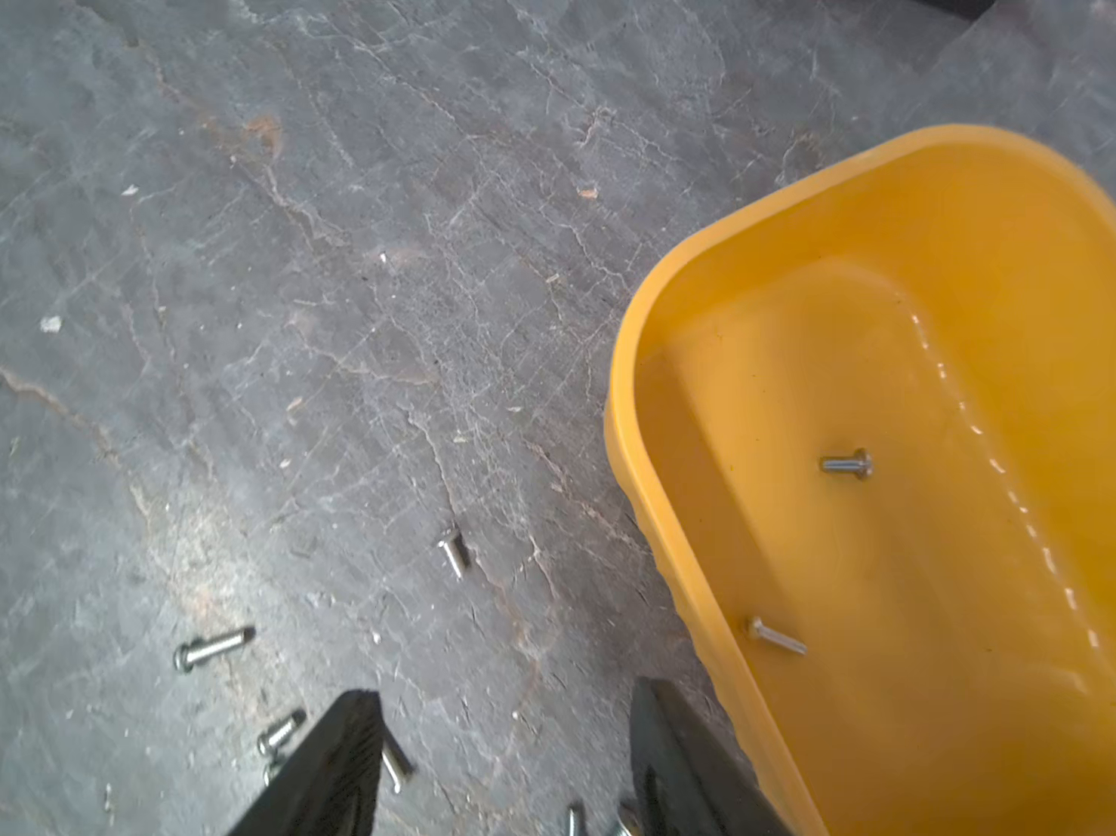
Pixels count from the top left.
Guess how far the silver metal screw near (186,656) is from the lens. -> approximately 182 mm
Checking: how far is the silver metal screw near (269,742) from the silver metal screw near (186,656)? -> approximately 41 mm
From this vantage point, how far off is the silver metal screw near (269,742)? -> approximately 177 mm
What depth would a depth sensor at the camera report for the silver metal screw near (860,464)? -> approximately 198 mm
